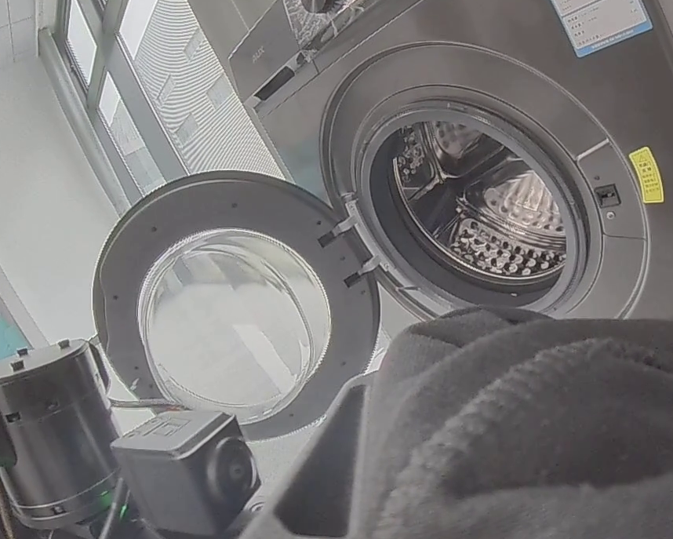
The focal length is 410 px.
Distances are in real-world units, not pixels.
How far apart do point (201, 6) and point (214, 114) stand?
982 mm

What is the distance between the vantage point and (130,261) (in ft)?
2.06

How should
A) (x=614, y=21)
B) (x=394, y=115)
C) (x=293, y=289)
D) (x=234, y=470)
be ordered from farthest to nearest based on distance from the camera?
(x=293, y=289) → (x=394, y=115) → (x=614, y=21) → (x=234, y=470)

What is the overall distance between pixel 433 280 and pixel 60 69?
13.595 ft

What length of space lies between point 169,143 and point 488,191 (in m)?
2.41

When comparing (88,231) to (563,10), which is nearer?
(563,10)

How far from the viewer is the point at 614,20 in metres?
0.23

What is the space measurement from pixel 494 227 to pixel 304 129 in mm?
383

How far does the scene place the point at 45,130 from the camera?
3305 mm

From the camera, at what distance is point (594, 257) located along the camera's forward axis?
1.267 feet

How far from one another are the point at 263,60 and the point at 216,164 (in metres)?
1.94

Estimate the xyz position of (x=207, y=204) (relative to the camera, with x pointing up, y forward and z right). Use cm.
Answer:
(9.2, 60.4, -19.6)

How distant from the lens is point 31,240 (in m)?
3.26

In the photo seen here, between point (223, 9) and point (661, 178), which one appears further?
point (223, 9)

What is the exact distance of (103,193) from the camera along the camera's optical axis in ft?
11.94

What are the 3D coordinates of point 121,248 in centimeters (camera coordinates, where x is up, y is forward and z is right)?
(2.1, 61.5, -33.6)

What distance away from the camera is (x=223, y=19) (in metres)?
1.13

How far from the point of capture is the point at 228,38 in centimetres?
117.4

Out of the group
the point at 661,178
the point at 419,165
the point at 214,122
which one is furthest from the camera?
the point at 214,122

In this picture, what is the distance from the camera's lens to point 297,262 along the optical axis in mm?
639

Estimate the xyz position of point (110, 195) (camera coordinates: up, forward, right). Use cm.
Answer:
(60.8, 363.9, -217.1)

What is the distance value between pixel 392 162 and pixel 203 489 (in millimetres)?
519

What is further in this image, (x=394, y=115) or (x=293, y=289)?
(x=293, y=289)
